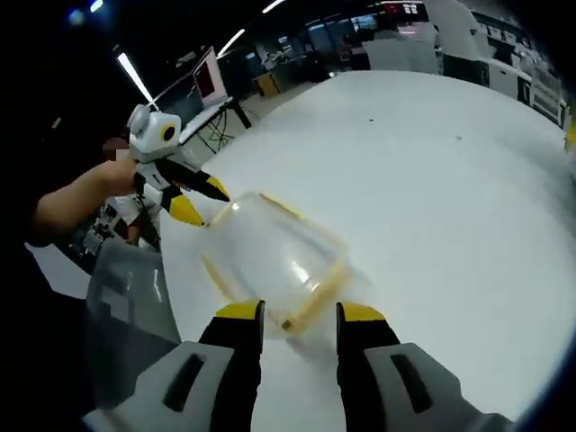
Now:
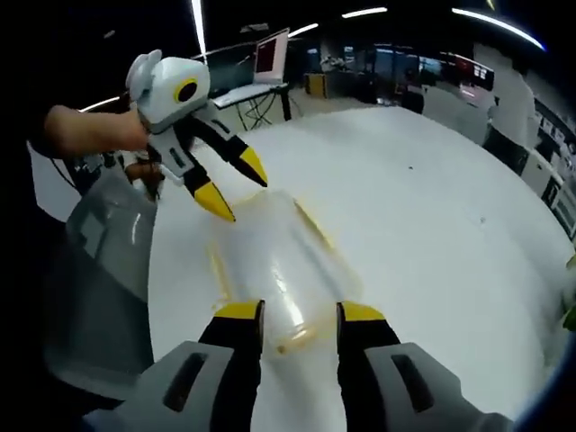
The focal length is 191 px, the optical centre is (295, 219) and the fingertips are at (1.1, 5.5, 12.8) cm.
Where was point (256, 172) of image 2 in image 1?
[220, 190]
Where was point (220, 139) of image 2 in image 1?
[190, 173]
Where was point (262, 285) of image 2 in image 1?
[259, 277]
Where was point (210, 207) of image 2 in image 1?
[183, 215]
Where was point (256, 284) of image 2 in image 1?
[254, 277]
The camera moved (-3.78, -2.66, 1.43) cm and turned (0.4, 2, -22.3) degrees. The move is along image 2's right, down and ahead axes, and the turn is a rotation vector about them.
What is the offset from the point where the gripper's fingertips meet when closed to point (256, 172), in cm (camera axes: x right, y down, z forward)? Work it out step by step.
In image 1: (220, 190)
Lens distortion: too large to triangulate
Depth ≈ 20.7 cm
Right of the camera ≈ -4.4 cm
Down from the camera ≈ -5.3 cm
Offset = (right, down, depth) - fingertips = (-4.4, -5.3, 20.7) - (1.1, 5.5, 12.8) = (-5.5, -10.8, 7.9) cm
Between the fingers? no
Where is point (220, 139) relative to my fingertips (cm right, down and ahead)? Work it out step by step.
In image 1: (190, 173)
Lens distortion: too large to triangulate
Depth ≈ 19.2 cm
Right of the camera ≈ -8.6 cm
Down from the camera ≈ -9.0 cm
Offset = (right, down, depth) - fingertips = (-8.6, -9.0, 19.2) - (1.1, 5.5, 12.8) = (-9.7, -14.5, 6.4) cm
Between the fingers? no
